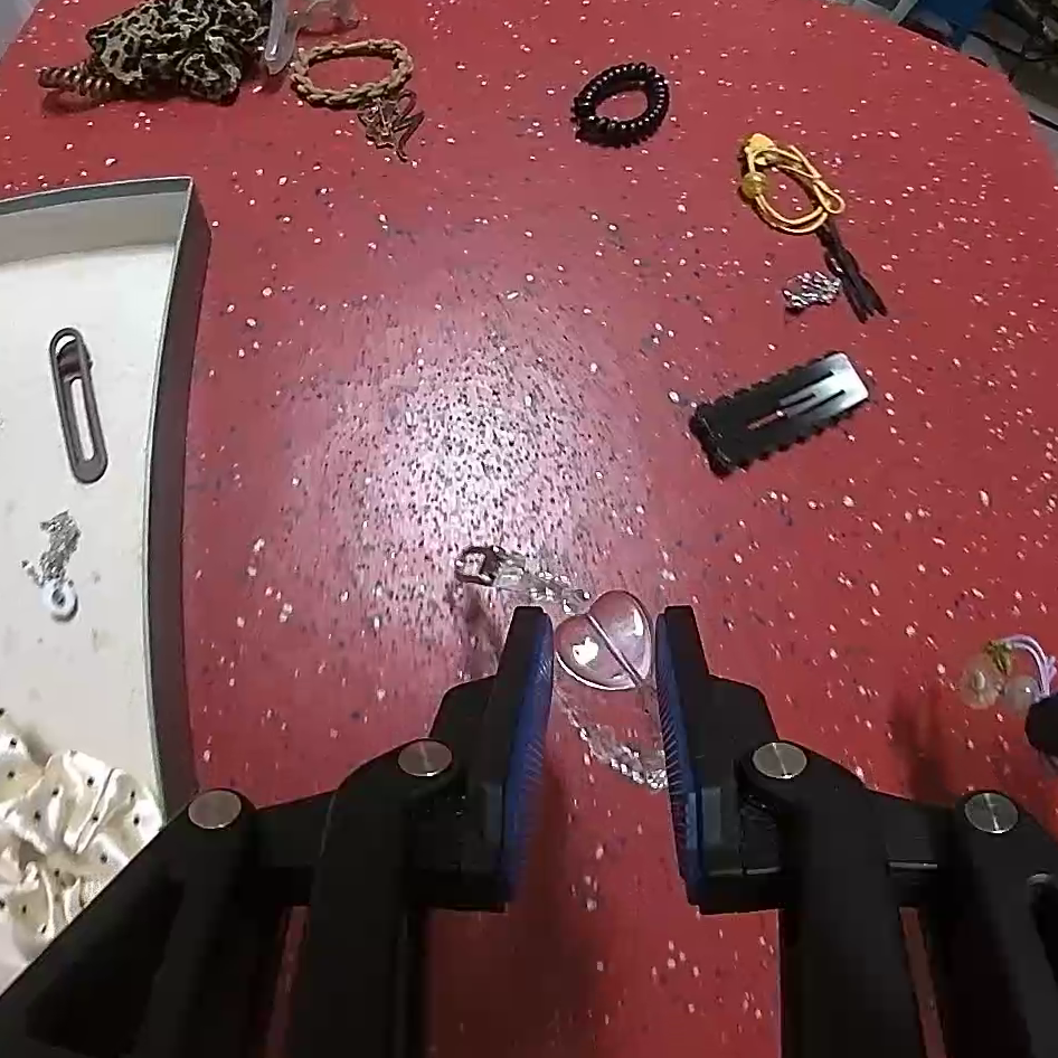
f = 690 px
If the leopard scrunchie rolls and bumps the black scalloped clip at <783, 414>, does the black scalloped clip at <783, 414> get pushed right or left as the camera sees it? right
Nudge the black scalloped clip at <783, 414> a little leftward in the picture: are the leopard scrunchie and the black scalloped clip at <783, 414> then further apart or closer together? closer together
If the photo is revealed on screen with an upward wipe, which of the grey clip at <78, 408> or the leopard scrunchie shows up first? the grey clip
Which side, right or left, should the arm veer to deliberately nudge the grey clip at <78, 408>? left
